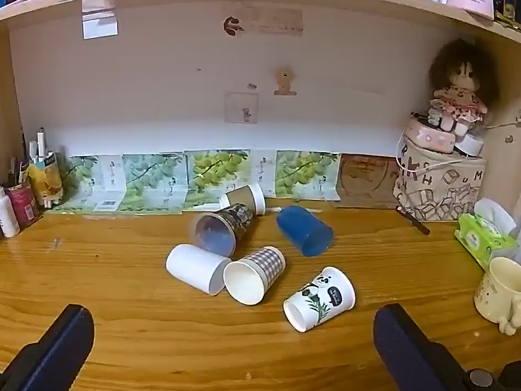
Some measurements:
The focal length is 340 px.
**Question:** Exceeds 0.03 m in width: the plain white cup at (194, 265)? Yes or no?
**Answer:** yes

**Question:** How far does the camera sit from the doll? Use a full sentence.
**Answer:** The doll has a depth from the camera of 0.549 m.

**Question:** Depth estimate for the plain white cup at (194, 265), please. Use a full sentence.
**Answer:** From the viewpoint of this photo, the plain white cup at (194, 265) is 0.496 m away.

